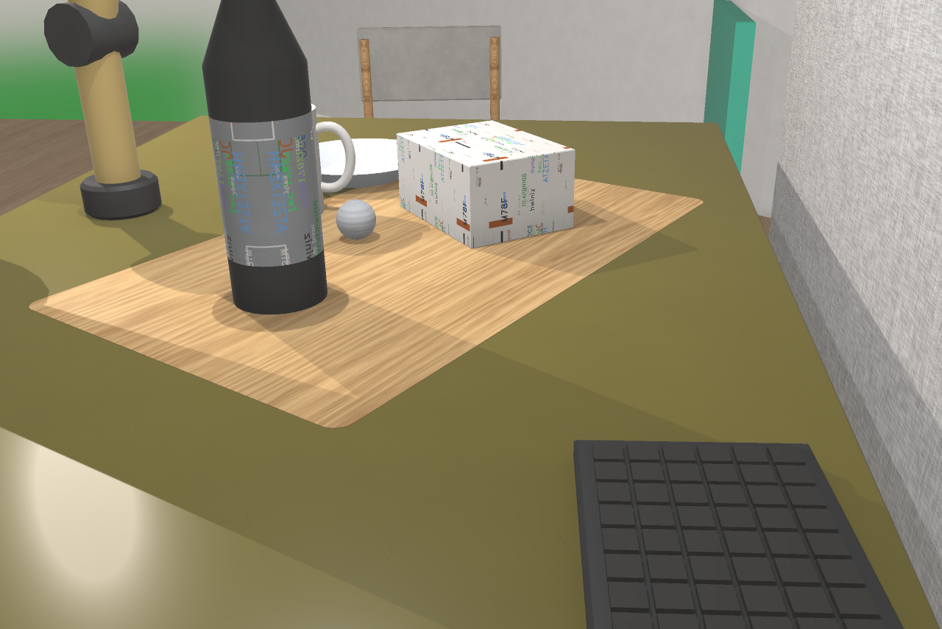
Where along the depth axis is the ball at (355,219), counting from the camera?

85.0cm.

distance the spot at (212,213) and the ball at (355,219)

19.6cm.

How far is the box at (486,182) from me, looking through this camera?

82.7cm.

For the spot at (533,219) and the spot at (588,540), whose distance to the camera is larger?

The spot at (533,219).

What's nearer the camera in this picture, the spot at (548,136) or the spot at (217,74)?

The spot at (217,74).

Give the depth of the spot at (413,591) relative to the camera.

42.3cm.

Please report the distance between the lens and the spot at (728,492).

46.0cm.

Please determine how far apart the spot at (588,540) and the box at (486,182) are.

45.6cm.

